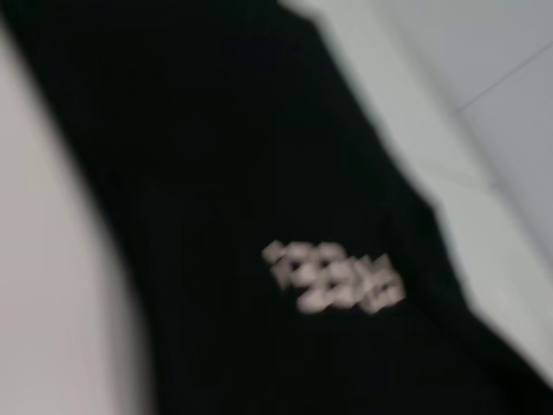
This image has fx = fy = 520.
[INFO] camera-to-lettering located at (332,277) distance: 43.5 cm
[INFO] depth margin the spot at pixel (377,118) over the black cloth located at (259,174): 32.0 cm
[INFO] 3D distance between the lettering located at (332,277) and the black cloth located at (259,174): 10.7 cm
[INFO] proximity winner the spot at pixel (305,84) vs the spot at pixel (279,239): The spot at pixel (279,239)
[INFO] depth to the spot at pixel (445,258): 62.9 cm
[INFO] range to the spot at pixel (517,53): 96.5 cm
